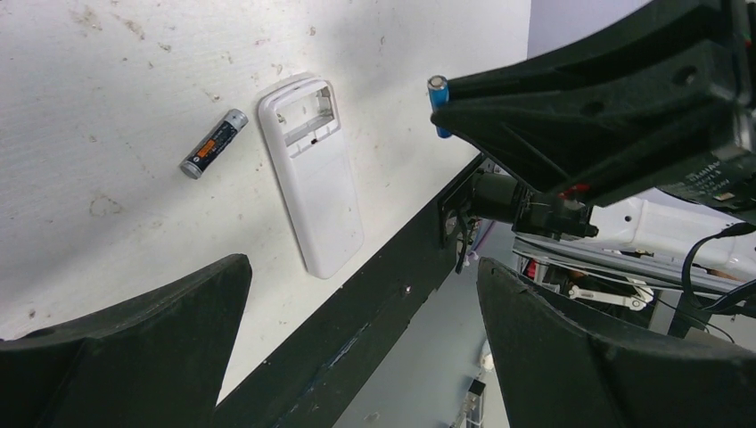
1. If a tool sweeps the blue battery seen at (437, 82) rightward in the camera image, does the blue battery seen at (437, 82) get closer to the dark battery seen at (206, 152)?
No
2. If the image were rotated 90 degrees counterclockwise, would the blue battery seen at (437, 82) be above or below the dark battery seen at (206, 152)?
Above
